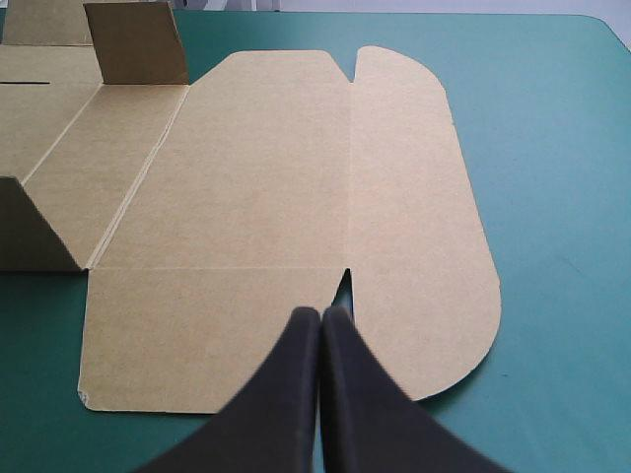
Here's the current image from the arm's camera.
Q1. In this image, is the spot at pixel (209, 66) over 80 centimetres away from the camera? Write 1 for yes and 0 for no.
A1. 0

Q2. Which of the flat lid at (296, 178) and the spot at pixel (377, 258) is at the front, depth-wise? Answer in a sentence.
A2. Pretty sure it's the spot at pixel (377, 258).

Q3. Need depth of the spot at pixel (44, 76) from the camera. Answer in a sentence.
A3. The spot at pixel (44, 76) sits about 56.7 centimetres away.

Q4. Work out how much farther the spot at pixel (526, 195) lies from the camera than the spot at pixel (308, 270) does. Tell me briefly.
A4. 5.8 centimetres more distance.

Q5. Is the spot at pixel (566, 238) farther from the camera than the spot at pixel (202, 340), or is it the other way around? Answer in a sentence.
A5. That's the spot at pixel (566, 238).

